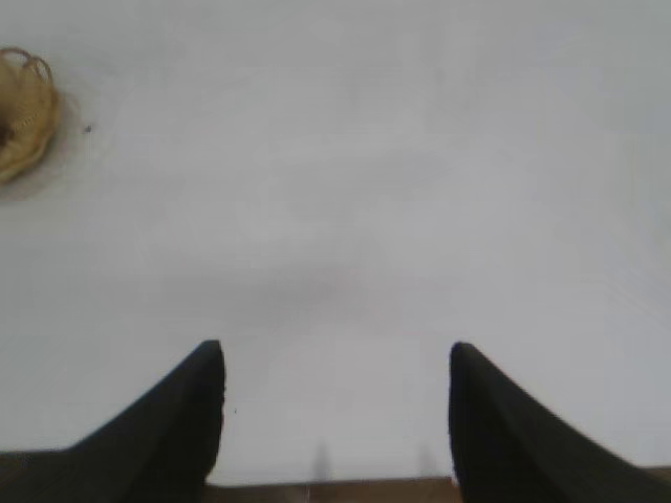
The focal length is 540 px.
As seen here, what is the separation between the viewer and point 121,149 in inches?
15.60

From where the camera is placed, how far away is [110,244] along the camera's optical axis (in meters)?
0.362

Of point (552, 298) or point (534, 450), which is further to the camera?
point (552, 298)

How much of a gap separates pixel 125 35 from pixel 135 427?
43.6 cm

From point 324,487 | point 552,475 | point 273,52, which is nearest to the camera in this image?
point 552,475

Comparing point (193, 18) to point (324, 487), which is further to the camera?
point (193, 18)

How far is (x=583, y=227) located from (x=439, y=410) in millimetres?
146

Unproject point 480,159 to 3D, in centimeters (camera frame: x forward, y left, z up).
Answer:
(36.6, -9.6, 5.5)

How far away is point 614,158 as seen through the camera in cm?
35.8

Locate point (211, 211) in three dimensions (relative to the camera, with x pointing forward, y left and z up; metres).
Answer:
(0.367, 0.087, 0.020)

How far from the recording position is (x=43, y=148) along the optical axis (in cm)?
39.0

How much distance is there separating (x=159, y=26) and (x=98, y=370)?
282mm

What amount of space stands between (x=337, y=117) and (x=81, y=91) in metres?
0.203

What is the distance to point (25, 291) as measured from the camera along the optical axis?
35.2 centimetres

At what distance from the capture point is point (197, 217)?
0.366m

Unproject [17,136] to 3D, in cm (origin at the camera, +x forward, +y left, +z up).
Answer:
(39.7, 23.5, 7.6)

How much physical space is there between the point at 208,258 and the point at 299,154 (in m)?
0.097

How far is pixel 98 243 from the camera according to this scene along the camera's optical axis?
36.3 centimetres

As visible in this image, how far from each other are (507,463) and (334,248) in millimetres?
264

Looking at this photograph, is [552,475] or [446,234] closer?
[552,475]

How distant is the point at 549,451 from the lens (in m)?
0.079

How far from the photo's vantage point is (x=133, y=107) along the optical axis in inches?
16.24

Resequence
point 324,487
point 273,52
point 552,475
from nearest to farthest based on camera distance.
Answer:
point 552,475
point 324,487
point 273,52
